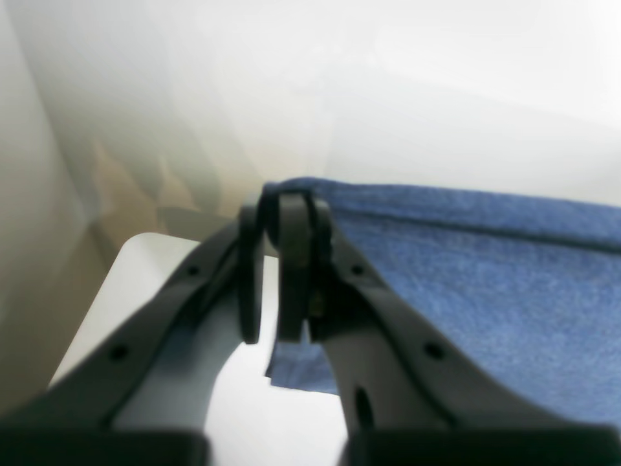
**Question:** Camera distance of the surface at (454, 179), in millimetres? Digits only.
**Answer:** 623

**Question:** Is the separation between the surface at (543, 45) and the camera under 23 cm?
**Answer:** No.

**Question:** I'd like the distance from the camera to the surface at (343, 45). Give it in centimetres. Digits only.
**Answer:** 50.6

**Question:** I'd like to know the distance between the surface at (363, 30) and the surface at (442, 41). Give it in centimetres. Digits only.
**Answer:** 10.6

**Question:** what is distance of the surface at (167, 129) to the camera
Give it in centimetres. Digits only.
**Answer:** 63.0

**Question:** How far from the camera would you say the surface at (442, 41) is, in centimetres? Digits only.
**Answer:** 49.1

